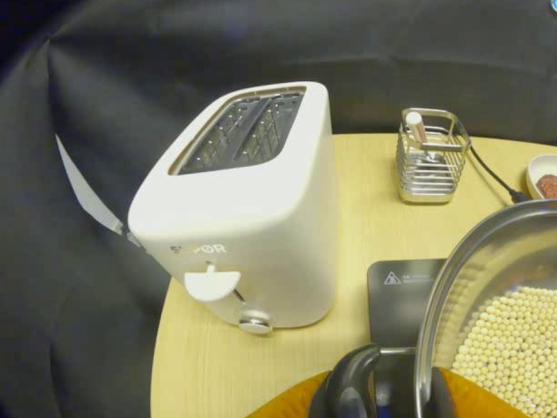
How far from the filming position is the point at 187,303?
0.309m

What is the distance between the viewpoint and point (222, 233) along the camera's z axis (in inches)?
6.07

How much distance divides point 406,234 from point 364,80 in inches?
11.22

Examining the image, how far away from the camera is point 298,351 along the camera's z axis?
24.0 cm

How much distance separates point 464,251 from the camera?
13.7 cm

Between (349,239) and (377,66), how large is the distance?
0.994 ft

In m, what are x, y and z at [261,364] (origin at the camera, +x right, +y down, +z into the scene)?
(-0.027, 0.161, 0.239)

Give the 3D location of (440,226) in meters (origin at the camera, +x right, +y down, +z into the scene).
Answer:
(0.189, 0.020, 0.301)

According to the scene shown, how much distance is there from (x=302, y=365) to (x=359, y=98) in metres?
0.431

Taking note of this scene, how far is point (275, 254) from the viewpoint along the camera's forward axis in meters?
0.167

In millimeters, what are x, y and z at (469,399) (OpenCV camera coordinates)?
(70, 88, 74)

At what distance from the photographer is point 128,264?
24.76 inches

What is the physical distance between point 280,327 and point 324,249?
9.8 centimetres

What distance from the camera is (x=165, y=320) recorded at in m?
0.300

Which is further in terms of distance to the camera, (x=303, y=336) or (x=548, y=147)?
(x=548, y=147)

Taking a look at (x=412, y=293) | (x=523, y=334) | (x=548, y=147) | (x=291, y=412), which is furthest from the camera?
(x=548, y=147)

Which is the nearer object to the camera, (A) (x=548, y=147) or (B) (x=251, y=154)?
(B) (x=251, y=154)

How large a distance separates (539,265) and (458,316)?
95 millimetres

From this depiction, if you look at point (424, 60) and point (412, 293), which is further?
point (424, 60)

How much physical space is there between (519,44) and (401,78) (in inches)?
8.53

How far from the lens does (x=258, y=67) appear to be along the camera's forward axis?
0.408 metres

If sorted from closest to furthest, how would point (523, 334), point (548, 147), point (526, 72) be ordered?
point (523, 334), point (526, 72), point (548, 147)

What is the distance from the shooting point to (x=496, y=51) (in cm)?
30.0
